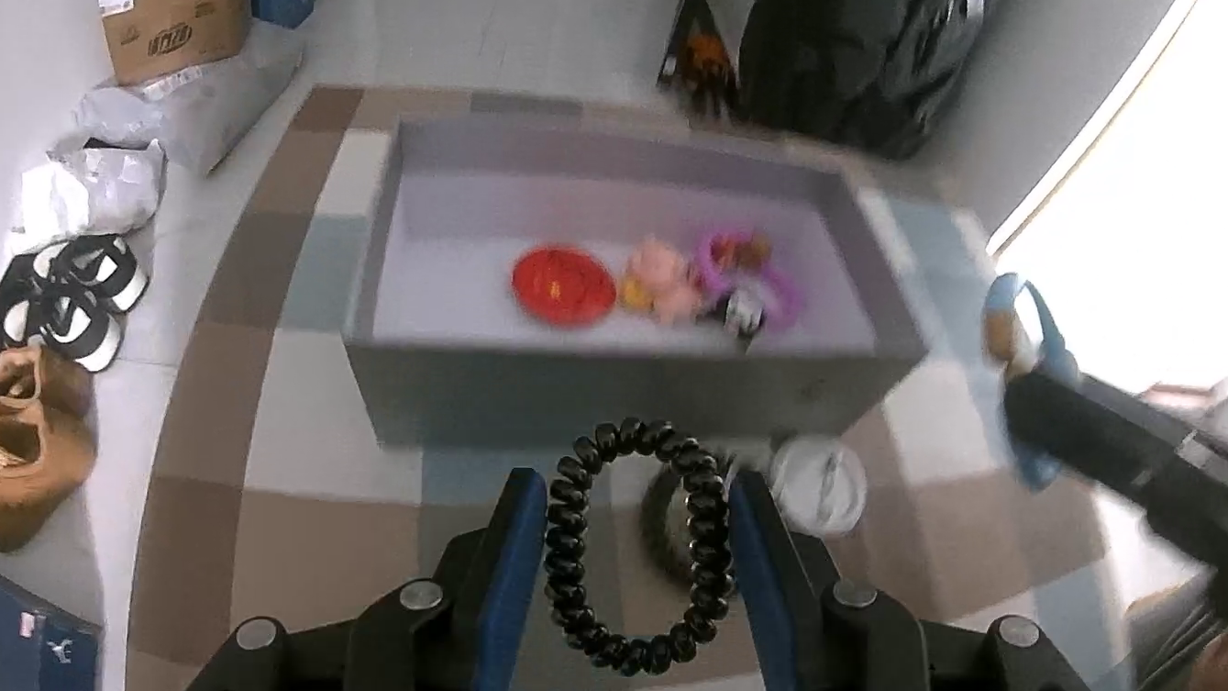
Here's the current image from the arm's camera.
Q: If the picture were reflected across its vertical centre line, is the red disc then to the right or left of the white round lid?
A: right
Q: To check whether a tray fits between them, you run a ruler from the red disc toward the white round lid. Which way in the picture does it point, left or right?
A: right
Q: Suppose the picture is drawn on a screen starting at its top row. Which shows up first, the white round lid or the red disc?
A: the red disc
